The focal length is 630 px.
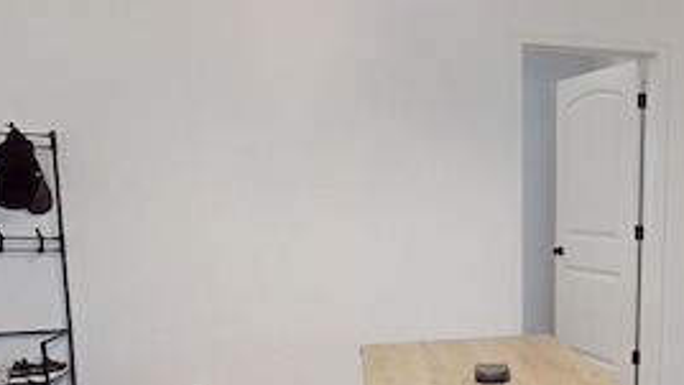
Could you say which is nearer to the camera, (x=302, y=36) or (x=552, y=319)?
(x=302, y=36)

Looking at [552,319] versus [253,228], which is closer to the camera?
[253,228]

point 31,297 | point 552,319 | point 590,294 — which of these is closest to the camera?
point 31,297

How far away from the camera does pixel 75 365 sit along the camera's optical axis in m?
3.06

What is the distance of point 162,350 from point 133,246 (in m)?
0.48

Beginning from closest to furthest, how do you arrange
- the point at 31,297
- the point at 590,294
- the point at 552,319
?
the point at 31,297 < the point at 590,294 < the point at 552,319

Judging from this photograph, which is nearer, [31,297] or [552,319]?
[31,297]

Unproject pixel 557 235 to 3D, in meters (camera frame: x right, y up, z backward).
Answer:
(1.49, -0.29, -4.13)

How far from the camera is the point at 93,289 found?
309 cm

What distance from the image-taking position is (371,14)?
3136 mm

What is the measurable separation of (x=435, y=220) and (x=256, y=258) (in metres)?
0.85

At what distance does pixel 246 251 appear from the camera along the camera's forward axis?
3.11 meters

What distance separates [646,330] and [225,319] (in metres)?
2.22

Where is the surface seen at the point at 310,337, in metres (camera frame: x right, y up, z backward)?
(-0.12, -0.70, -3.12)

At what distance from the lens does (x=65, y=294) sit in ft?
10.1

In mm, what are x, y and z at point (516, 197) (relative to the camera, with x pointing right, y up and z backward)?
(910, -22, -3173)

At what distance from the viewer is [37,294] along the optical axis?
3071mm

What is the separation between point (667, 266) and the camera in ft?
10.5

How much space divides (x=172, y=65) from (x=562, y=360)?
2113 mm

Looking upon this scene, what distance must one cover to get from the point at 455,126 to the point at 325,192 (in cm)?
71

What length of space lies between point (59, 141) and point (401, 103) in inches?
56.1

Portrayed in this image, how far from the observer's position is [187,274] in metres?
3.10

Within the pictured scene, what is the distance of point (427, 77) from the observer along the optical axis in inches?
124
